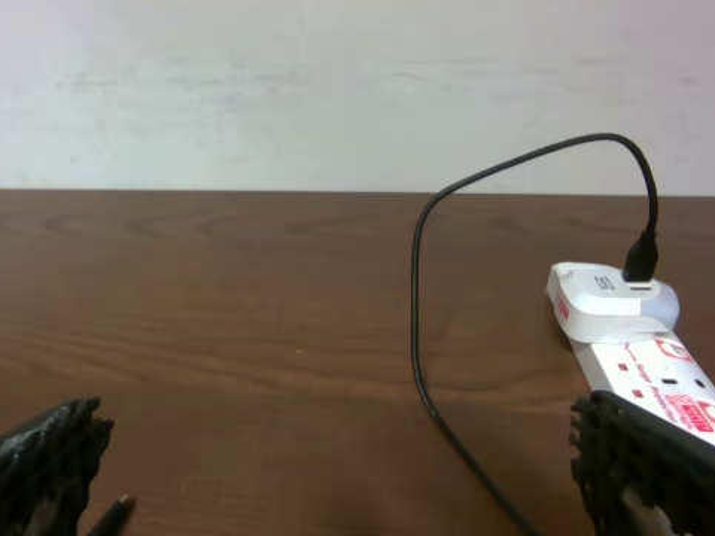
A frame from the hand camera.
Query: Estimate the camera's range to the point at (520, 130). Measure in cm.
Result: 57.4
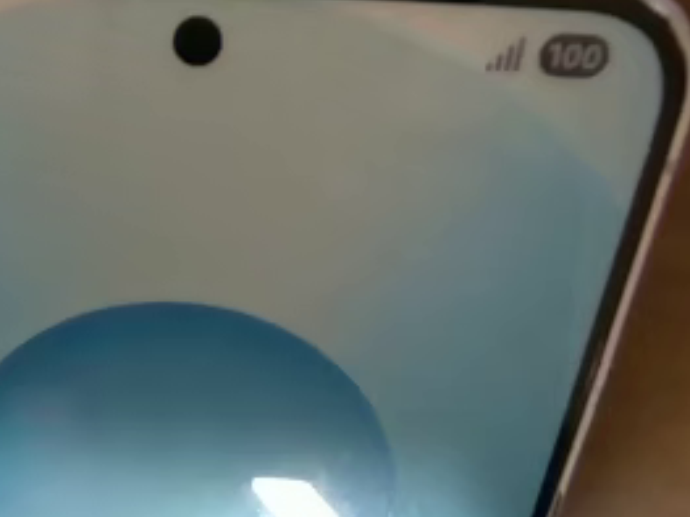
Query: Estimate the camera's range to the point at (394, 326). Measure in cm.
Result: 7.4
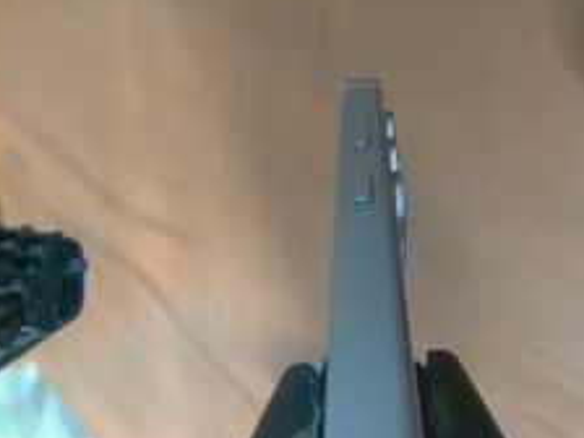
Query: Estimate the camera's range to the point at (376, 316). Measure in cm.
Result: 9.1
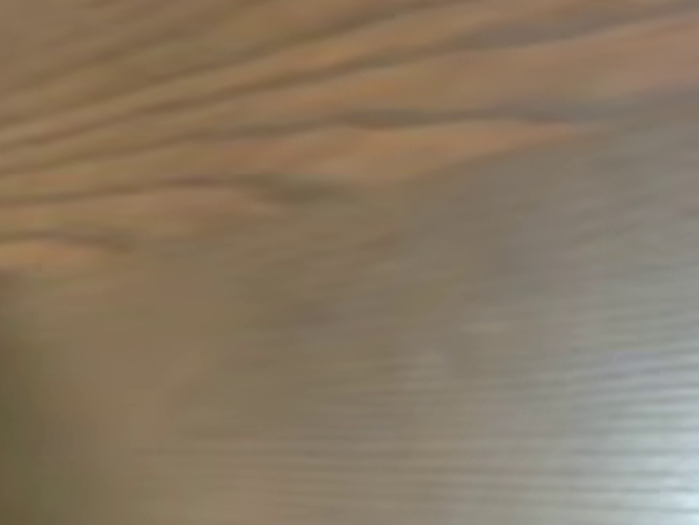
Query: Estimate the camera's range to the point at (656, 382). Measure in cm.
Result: 22.9
